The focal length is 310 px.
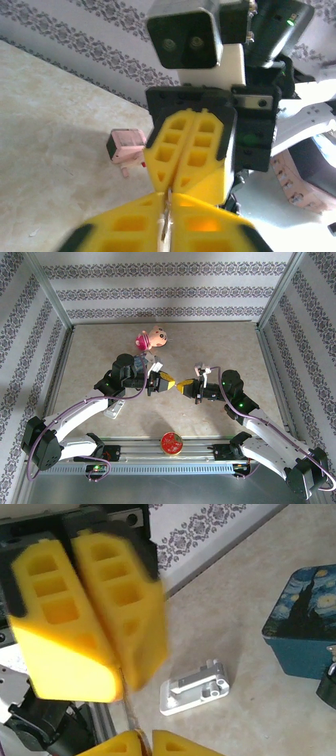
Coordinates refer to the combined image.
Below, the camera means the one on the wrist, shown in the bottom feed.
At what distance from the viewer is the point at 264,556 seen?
653 millimetres

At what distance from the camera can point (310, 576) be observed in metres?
0.412

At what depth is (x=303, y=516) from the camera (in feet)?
2.246

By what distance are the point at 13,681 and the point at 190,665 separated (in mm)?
275

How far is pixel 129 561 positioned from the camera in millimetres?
114

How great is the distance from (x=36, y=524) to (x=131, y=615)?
0.067 m

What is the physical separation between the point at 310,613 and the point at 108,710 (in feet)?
1.187

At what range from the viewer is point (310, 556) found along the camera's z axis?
57.4cm

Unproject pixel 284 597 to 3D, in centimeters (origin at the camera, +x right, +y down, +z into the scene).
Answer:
(14.8, -4.2, 41.0)

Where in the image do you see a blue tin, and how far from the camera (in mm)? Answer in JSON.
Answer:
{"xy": [331, 616], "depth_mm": 348}

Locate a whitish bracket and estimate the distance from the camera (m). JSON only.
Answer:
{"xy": [195, 685], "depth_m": 0.456}

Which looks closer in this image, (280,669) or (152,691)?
(280,669)

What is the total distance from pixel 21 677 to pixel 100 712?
0.559 ft

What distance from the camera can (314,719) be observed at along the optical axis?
13.97 inches

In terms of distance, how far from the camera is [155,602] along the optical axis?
0.344ft

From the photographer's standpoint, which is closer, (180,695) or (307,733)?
(307,733)

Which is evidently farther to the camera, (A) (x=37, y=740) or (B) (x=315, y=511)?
(B) (x=315, y=511)

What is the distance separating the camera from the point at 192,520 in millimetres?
763

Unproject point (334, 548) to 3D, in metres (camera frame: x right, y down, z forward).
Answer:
(0.282, -0.138, 0.553)
